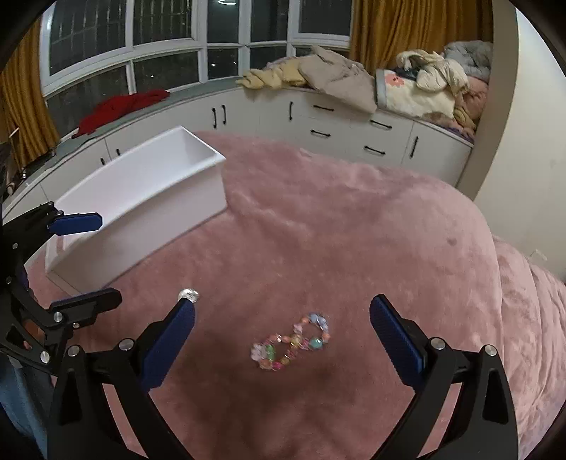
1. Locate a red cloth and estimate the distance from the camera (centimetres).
(120, 106), 73.8 cm
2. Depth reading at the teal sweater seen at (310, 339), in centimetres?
not in view
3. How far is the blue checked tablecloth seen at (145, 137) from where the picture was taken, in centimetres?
blue checked tablecloth not visible
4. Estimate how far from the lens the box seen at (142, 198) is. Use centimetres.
21.0 cm
